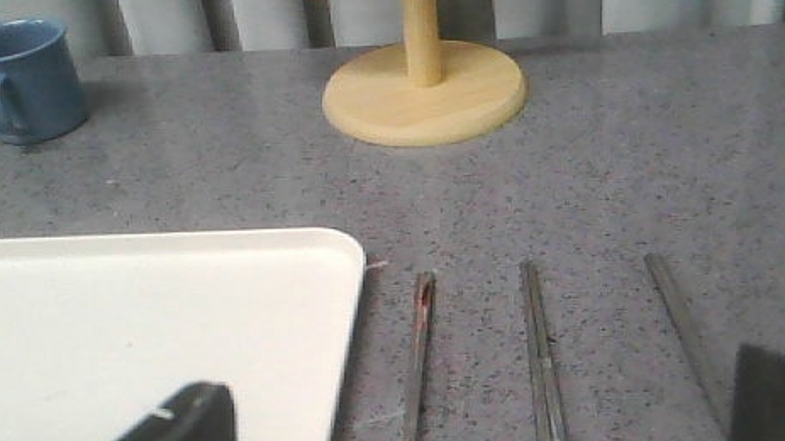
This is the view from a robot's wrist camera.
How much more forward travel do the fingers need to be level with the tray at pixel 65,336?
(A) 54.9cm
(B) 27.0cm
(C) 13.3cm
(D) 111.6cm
(B)
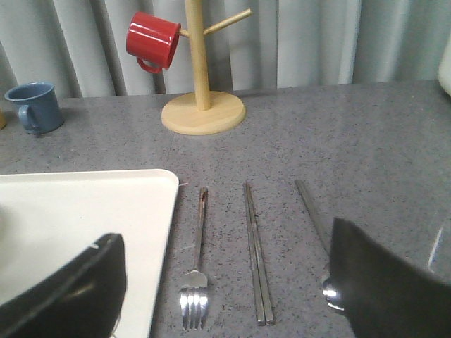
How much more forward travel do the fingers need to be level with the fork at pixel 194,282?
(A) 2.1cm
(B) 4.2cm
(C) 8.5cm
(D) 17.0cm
(D)
